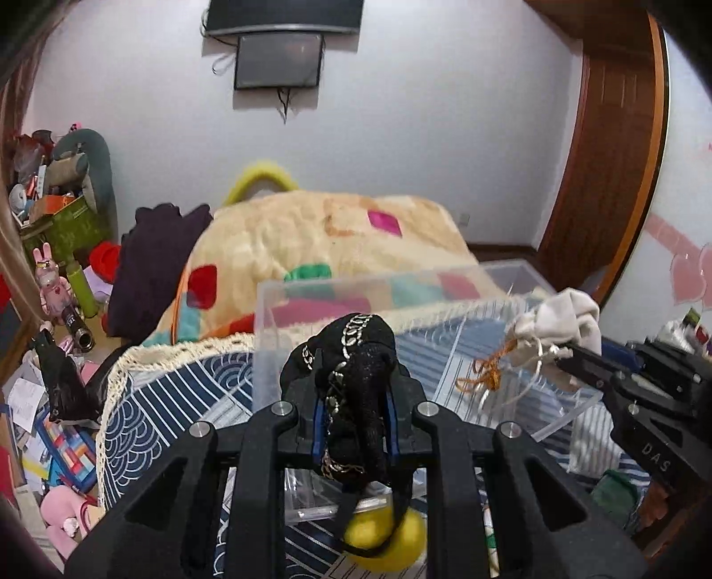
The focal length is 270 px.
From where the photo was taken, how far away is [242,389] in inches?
8.08

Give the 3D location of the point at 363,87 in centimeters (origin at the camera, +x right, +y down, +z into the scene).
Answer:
(3.6, -98.1, 108.3)

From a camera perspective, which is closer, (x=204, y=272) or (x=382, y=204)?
(x=204, y=272)

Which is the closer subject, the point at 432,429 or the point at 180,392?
the point at 432,429

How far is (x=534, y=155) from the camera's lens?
150.1cm

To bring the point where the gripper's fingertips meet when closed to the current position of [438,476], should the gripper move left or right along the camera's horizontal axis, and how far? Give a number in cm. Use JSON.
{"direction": "right", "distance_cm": 1.9}

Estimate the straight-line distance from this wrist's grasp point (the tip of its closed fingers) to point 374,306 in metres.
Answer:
0.105

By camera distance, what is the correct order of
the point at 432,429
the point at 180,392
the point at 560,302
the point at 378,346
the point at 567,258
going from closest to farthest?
the point at 432,429 → the point at 378,346 → the point at 560,302 → the point at 180,392 → the point at 567,258

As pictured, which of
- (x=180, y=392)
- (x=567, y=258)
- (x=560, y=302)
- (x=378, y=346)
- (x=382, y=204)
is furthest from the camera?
(x=567, y=258)

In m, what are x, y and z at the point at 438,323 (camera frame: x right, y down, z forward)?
(0.085, 0.036, 0.272)

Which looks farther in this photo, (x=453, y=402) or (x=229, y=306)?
(x=229, y=306)

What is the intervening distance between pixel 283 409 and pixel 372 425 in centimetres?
3.0

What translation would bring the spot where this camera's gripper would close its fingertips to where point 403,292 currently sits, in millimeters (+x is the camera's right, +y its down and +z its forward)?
(40, -31, 101)

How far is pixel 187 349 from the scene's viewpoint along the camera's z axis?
229 millimetres

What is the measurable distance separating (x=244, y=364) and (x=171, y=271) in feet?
1.323

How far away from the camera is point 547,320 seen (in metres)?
0.133

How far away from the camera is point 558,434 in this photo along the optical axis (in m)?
0.165

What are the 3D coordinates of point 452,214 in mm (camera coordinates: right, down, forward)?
(626, -482, 1666)

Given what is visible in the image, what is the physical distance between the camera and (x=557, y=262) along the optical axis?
1.759 meters

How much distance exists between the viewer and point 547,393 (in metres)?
0.199

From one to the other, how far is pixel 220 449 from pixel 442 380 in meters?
0.194

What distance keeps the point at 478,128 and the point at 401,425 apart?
1752 mm

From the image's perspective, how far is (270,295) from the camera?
0.634ft

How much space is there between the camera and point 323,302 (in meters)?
0.214

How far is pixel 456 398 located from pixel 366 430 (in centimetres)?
14.9

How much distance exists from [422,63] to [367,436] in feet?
5.186

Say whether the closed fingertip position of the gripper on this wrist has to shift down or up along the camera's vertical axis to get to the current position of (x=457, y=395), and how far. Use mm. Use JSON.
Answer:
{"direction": "down", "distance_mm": 54}
